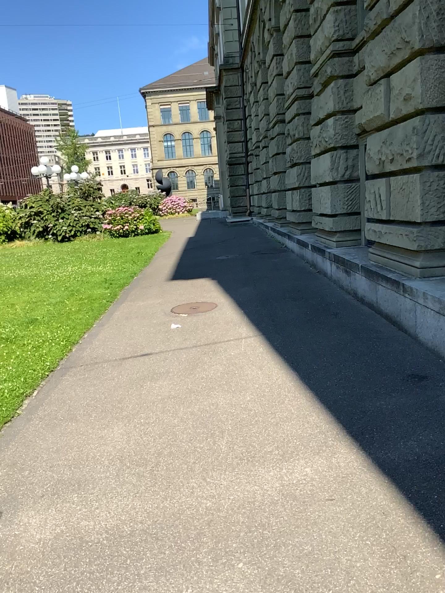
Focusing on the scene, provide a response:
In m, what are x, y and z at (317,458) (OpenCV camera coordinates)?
(0.56, 0.98, 2.86)

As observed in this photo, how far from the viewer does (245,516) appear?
7.91 ft

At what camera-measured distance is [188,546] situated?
2242 mm

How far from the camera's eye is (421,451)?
2768mm

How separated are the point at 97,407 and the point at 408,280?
3161 millimetres

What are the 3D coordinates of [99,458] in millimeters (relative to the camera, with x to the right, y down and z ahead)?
(-768, 1064, 3111)

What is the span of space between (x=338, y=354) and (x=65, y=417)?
2.39 metres

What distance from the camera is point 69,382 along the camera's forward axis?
448 cm

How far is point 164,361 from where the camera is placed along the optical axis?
4824 millimetres

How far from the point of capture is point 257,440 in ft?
10.4

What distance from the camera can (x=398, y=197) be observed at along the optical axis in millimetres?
4934

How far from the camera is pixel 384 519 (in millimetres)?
2268

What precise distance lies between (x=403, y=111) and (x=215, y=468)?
376 centimetres

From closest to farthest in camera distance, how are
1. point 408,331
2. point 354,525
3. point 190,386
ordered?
point 354,525, point 190,386, point 408,331

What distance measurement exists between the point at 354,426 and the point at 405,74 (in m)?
3.44

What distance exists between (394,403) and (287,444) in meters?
0.87

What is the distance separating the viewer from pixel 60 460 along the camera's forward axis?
10.2 ft

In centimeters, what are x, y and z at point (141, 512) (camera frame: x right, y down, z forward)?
(-41, 114, 254)

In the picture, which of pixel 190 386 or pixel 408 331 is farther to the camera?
pixel 408 331

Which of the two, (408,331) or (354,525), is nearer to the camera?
(354,525)

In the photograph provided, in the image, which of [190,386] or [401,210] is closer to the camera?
[190,386]

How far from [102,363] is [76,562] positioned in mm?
2821

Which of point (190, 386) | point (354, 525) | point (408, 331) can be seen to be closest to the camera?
point (354, 525)
